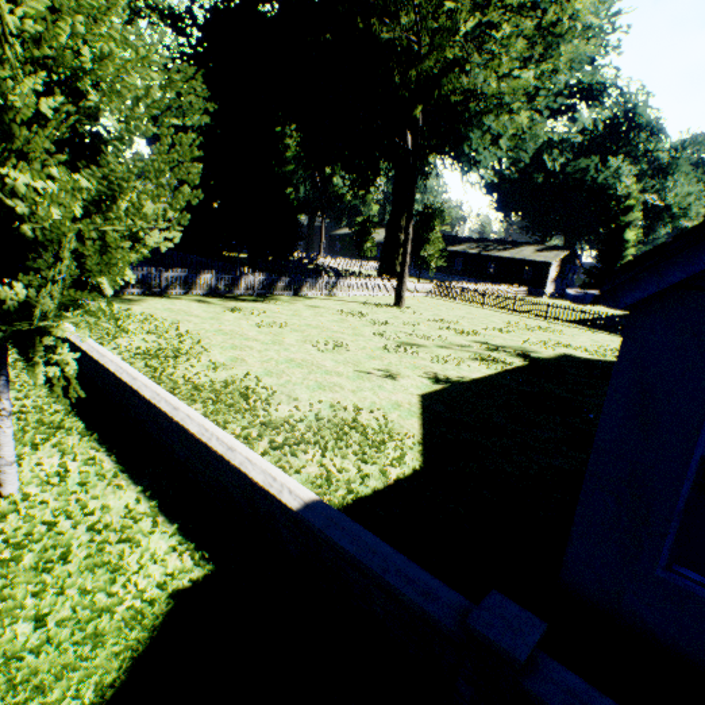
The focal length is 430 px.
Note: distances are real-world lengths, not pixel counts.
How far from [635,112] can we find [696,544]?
241 feet

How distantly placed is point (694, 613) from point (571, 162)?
211 feet

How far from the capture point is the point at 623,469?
4.18m

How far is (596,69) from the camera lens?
42.6 meters

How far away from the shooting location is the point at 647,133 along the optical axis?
195ft

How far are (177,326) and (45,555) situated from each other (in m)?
11.2

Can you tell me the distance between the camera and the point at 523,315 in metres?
31.5

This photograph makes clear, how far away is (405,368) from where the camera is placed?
43.8 feet

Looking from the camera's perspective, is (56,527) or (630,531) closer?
(630,531)

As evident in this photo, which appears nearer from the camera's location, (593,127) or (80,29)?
(80,29)

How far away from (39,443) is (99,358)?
7.21 ft

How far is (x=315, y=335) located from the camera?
645 inches

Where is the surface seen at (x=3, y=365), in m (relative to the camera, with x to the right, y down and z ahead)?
(-3.97, 0.14, 5.17)

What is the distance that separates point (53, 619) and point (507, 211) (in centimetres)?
7668

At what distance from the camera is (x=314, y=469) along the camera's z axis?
6.90 m

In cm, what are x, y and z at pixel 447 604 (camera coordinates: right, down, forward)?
(77, 201, 344)

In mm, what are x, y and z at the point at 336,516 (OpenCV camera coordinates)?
(-148, 1644, 4382)

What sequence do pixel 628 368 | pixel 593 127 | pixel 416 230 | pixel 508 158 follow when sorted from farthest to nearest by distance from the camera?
pixel 593 127 > pixel 416 230 > pixel 508 158 > pixel 628 368

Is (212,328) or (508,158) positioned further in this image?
(508,158)

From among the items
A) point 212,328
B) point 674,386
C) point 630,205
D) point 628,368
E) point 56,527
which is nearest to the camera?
point 674,386

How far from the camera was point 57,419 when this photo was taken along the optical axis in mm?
7499

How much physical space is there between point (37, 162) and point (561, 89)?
51.8 metres

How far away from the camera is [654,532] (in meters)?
4.04
